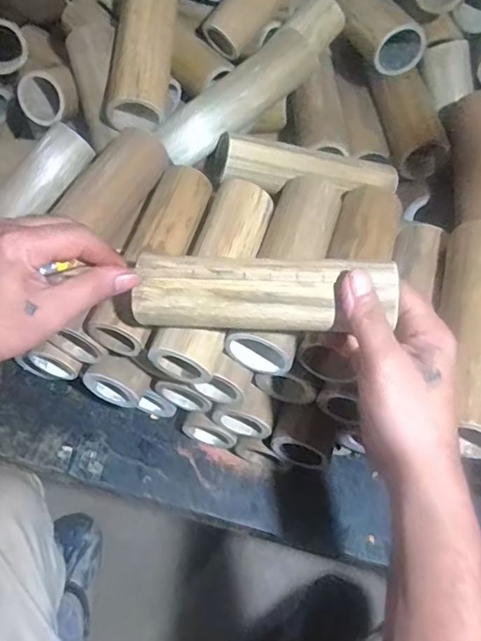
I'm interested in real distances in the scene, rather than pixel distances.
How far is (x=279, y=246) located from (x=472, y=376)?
181 mm

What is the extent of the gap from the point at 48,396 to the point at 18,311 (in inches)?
10.46

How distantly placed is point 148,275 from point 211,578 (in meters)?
0.77

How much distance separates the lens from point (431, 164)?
57.6cm

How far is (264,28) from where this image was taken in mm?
603

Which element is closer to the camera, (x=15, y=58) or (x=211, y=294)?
(x=211, y=294)

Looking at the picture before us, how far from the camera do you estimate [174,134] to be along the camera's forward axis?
542 millimetres

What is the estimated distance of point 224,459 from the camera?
56.1cm

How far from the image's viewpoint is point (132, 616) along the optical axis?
93.7cm

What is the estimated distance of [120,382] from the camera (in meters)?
0.50

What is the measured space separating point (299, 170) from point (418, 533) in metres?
0.33

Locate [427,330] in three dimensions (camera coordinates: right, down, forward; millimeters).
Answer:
(114, 6, 341)

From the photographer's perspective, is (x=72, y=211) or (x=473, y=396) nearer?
(x=473, y=396)

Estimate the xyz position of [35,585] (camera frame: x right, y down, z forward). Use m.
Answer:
(-0.198, 0.254, 0.532)

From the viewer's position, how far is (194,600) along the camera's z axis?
3.127ft

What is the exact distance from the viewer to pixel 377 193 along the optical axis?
49.4 centimetres

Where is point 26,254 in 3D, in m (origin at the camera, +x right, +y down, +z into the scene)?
(-0.128, -0.040, 0.323)

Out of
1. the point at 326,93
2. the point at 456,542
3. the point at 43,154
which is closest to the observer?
the point at 456,542

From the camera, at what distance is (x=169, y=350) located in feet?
1.34

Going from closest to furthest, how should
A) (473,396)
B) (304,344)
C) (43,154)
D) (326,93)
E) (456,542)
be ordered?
(456,542), (473,396), (304,344), (43,154), (326,93)

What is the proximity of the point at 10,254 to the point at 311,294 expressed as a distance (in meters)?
0.19

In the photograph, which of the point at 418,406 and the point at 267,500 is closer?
the point at 418,406

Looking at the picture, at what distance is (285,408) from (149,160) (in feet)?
0.85
